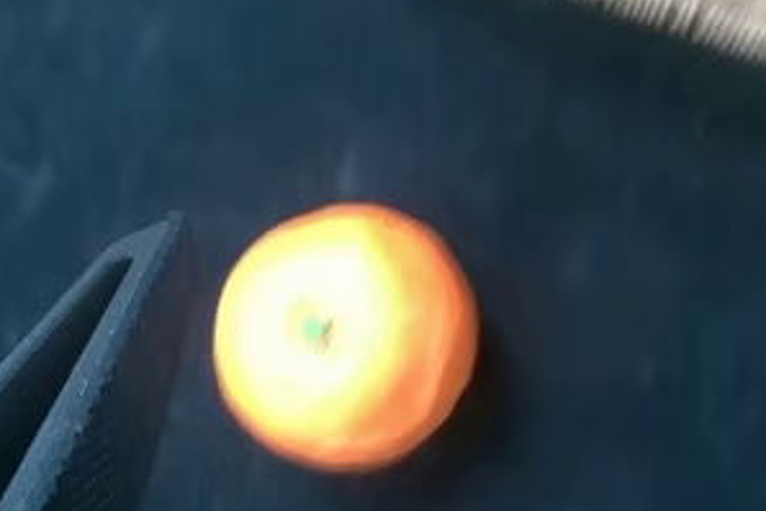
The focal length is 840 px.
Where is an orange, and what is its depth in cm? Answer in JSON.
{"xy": [348, 306], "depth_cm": 22.0}
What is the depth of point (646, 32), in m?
0.27
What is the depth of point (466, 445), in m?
0.26
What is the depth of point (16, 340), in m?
0.30
